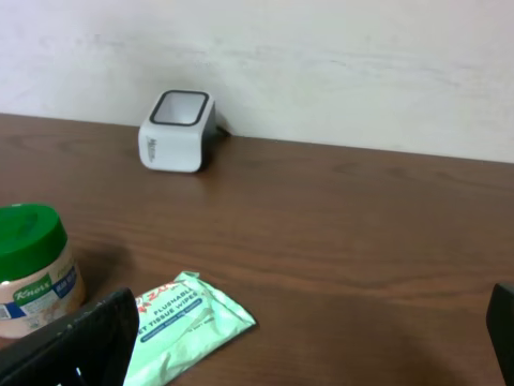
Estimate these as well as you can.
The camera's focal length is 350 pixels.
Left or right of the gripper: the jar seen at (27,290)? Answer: left
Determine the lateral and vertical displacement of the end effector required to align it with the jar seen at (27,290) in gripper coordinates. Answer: left by 19.3 centimeters / down by 8.7 centimeters
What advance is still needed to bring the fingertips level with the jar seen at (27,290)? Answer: 11.2 centimeters
